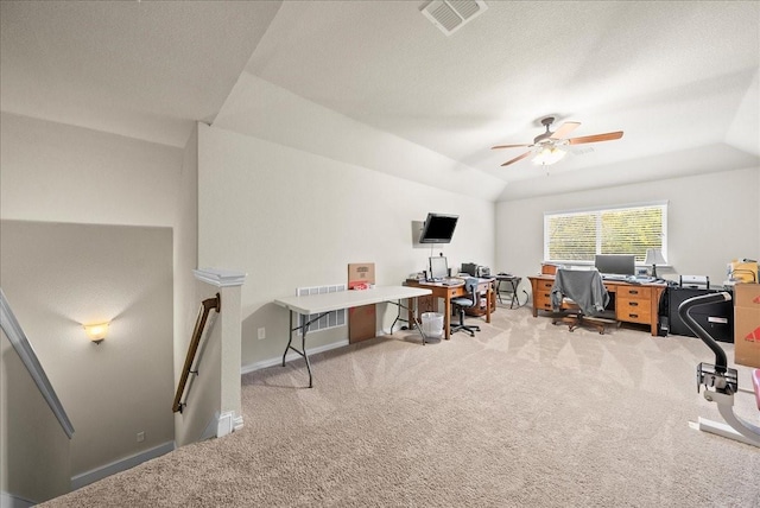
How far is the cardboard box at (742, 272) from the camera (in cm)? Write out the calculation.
Edge pixels: (728, 271), (759, 271)
True size ≈ 38.2 cm
Size in the image = 759 − 728 = 31 px
Focal length ≈ 290 px
Depth = focal length × true size ÷ size in the image = 290 × 38.2 ÷ 31 = 357.4 cm
